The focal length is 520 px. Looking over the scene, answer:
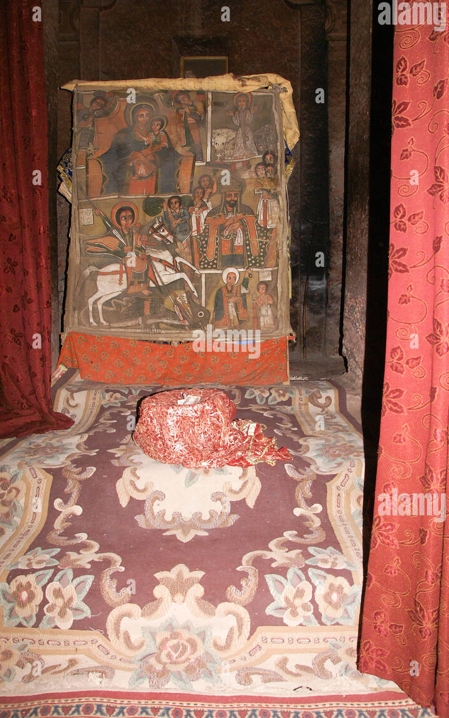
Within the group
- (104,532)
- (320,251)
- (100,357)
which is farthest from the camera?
(320,251)

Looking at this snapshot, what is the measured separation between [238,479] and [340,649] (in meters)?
0.90

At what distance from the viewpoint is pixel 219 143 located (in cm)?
438

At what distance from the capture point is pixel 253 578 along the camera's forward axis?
2145 mm

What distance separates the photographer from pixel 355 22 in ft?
12.5

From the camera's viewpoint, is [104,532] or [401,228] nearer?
[401,228]

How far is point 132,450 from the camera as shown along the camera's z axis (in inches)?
114

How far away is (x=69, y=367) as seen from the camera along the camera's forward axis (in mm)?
4176

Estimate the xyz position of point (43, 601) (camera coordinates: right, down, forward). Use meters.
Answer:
(-0.74, 0.99, 2.11)

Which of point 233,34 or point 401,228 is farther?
point 233,34

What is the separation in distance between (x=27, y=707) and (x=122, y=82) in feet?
14.0

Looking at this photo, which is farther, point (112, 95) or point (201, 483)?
point (112, 95)

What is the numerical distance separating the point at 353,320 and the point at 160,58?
494 centimetres

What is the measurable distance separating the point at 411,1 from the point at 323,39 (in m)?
6.04

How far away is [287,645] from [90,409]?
2.10m

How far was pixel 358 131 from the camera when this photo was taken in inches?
150

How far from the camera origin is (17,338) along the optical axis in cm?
338

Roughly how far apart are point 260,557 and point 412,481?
90 cm

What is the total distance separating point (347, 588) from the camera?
84.0 inches

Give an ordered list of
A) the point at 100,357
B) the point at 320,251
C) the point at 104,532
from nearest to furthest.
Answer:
the point at 104,532
the point at 100,357
the point at 320,251

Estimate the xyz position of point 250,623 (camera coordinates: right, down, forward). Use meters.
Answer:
(0.10, 1.05, 2.05)

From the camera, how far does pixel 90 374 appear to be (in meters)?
4.11

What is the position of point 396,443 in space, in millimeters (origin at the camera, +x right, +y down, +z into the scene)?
(534, 262, 1613)
